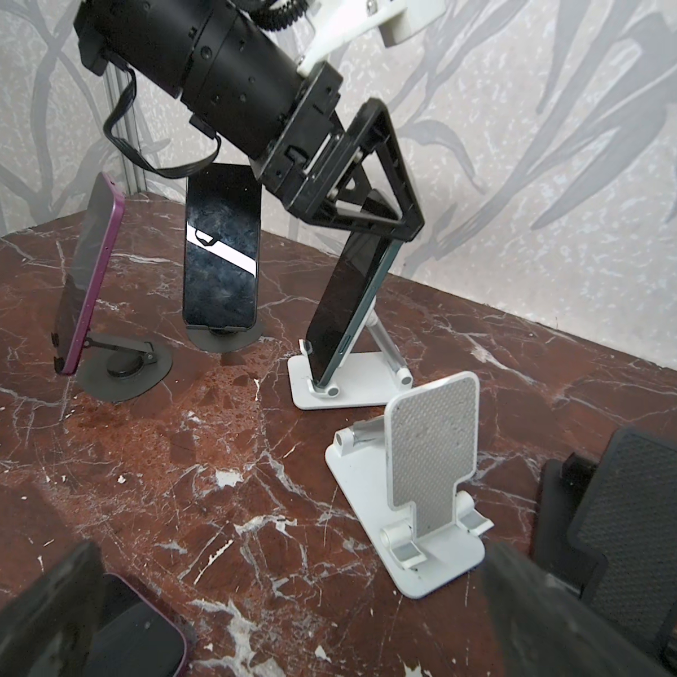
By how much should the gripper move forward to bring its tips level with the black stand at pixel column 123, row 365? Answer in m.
The black stand at pixel column 123, row 365: 0.254 meters.

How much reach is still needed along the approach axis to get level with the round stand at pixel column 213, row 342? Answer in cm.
Around 30.2 centimeters to go.

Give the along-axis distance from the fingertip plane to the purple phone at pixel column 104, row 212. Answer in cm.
It's 22.5 centimeters.

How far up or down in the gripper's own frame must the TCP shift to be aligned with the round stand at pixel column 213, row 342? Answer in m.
The up/down move of the end effector in its own frame that lines it up with the round stand at pixel column 213, row 342 is 0.096 meters down.

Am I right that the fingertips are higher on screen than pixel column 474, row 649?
Yes.

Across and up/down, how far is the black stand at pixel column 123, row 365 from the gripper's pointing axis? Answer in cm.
The sideways and vertical offset from the gripper's axis to the black stand at pixel column 123, row 365 is 16.3 centimeters to the left and 9.5 centimeters down.

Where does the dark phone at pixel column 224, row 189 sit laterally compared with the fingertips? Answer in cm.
Probably 6.5 centimeters to the left.

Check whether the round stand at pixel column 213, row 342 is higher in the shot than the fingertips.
Yes.

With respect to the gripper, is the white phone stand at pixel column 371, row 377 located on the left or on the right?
I'd say right.

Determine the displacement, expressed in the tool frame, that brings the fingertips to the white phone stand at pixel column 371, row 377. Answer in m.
You'd move 0.075 meters to the right, 0.104 meters down and 0.250 meters forward.

